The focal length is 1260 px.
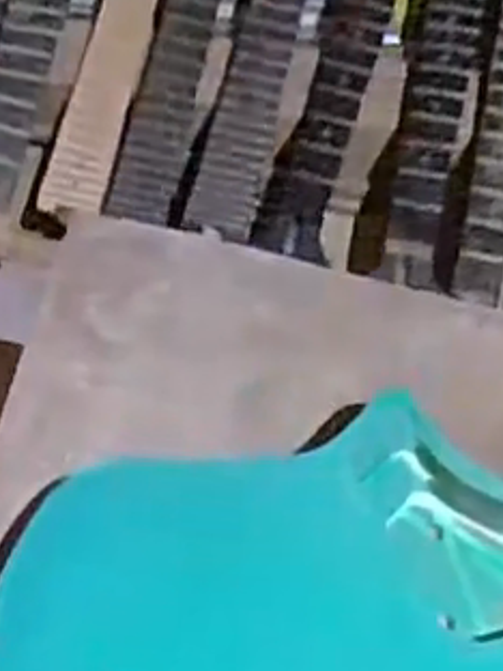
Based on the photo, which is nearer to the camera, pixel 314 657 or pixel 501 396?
pixel 314 657

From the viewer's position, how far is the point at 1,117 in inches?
46.82

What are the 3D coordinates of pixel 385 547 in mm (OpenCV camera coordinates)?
(66, 104, 623)

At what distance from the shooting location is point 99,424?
26.02 inches

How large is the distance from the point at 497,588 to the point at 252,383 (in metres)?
0.17

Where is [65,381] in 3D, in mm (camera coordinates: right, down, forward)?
(-99, 24, 671)

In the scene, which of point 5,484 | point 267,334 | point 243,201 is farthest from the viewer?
point 243,201

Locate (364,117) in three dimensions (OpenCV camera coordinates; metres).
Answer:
(0.101, -0.196, 1.221)

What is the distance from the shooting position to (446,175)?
1186 mm

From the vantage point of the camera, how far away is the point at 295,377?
693 mm

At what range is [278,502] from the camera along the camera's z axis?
0.62m

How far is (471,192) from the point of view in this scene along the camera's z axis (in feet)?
3.87

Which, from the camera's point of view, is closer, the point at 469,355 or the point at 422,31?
the point at 469,355

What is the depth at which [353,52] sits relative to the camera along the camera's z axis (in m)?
1.25

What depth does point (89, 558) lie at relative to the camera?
0.58 metres

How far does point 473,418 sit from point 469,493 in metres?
0.08

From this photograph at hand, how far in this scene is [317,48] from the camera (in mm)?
1254

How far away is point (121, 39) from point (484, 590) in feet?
2.50

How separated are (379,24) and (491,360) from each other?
0.63m

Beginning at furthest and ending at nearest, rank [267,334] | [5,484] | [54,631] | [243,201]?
1. [243,201]
2. [267,334]
3. [5,484]
4. [54,631]

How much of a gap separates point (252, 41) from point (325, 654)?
2.586ft

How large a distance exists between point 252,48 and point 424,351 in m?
0.61

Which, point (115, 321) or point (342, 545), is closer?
point (342, 545)
